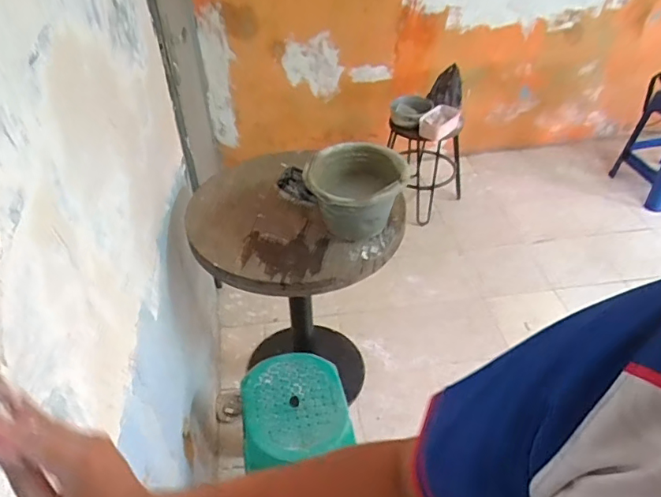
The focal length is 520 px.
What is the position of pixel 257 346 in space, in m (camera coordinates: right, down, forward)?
(-0.290, 0.389, 2.019)

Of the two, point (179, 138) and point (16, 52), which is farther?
point (179, 138)

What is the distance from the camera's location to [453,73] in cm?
252.6

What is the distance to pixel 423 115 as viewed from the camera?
231.8cm

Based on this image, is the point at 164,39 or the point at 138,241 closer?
the point at 138,241

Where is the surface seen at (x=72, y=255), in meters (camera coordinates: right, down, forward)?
(-0.367, 0.011, 0.715)

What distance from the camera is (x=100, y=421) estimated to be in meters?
0.765

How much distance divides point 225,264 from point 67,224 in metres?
0.551

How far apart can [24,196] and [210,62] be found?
6.973 feet

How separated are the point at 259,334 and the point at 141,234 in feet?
3.434

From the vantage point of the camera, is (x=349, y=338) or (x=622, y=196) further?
(x=622, y=196)

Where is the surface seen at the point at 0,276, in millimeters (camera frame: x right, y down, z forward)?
(-351, 30, 531)

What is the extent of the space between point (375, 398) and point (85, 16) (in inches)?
55.38

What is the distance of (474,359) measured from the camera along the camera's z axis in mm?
2019

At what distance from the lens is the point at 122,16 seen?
46.45 inches

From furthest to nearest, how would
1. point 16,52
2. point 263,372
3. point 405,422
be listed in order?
1. point 405,422
2. point 263,372
3. point 16,52

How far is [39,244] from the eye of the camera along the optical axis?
2.052ft

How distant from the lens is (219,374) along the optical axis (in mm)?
1860

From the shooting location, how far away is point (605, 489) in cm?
22.1

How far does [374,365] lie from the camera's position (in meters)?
1.863

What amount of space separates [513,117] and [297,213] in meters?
1.772

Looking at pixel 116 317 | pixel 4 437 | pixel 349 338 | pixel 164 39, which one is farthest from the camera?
pixel 349 338

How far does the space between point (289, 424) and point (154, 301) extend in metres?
0.429
